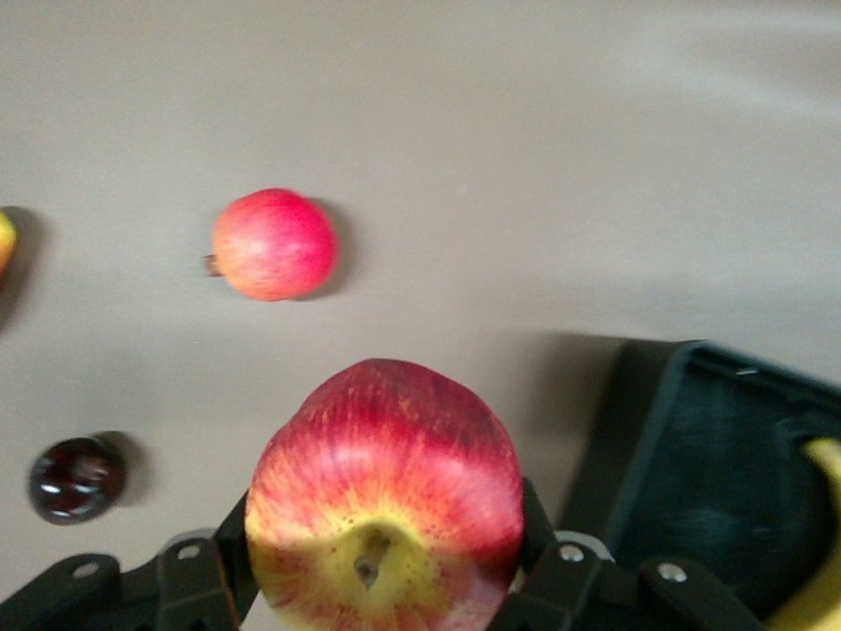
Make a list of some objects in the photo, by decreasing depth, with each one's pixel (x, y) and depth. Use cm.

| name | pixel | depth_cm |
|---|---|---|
| black plastic tray | [694, 451] | 38.5 |
| yellow banana | [8, 235] | 35.8 |
| dark red cherry | [75, 480] | 34.8 |

